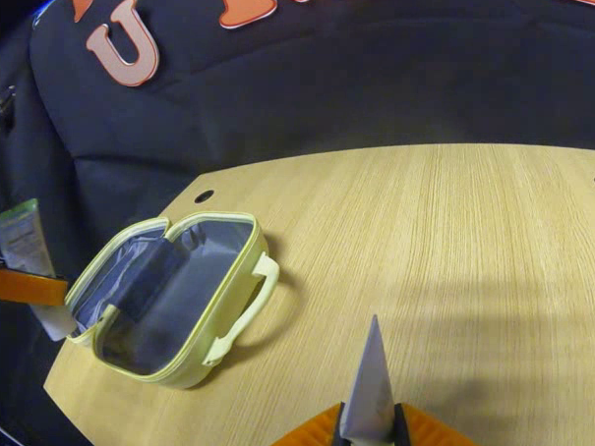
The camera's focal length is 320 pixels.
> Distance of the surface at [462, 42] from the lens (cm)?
approximately 39.1 cm
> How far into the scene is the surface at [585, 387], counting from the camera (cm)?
approximately 16.3 cm
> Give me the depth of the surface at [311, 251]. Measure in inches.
approximately 18.4 in
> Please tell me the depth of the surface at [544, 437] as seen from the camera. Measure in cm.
approximately 14.8 cm
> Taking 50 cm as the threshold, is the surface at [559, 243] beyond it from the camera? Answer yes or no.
no
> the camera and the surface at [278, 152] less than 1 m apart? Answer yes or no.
yes
